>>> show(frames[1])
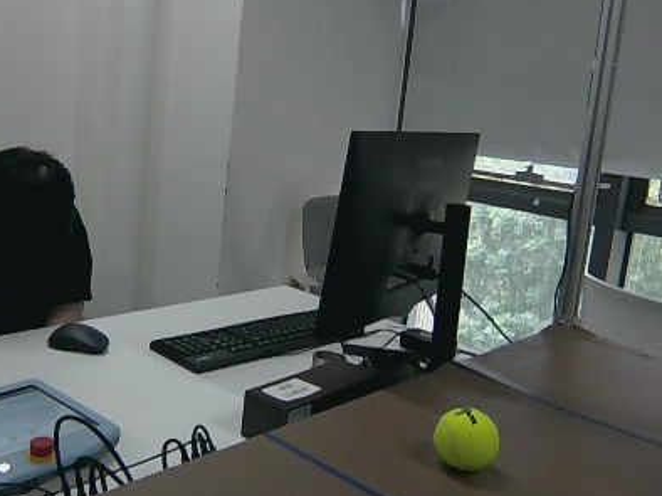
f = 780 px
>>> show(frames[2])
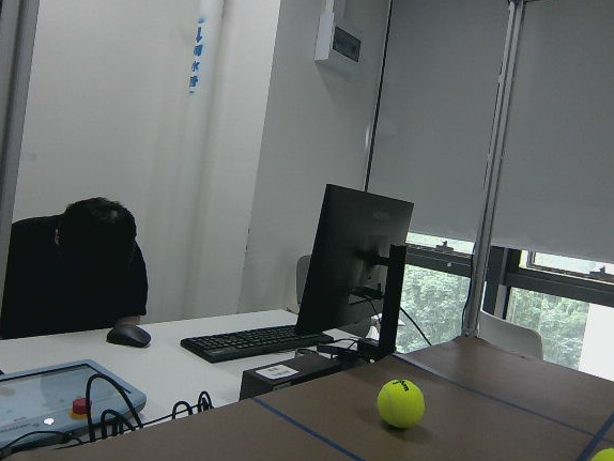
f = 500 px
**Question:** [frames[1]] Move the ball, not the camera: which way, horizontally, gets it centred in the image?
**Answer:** Left.

